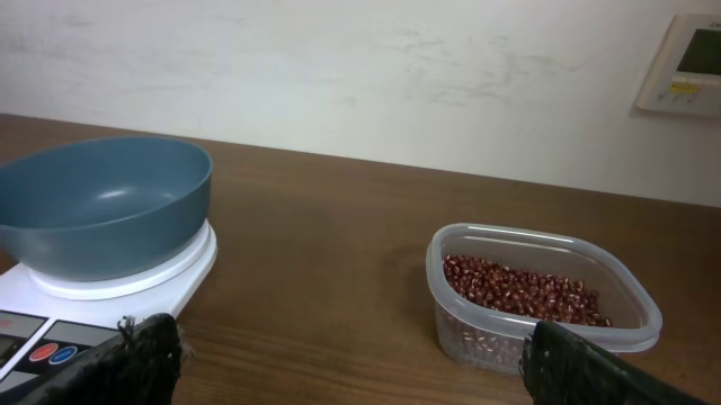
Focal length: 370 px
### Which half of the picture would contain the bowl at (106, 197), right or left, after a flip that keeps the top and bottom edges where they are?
right

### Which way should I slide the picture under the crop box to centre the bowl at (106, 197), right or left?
right

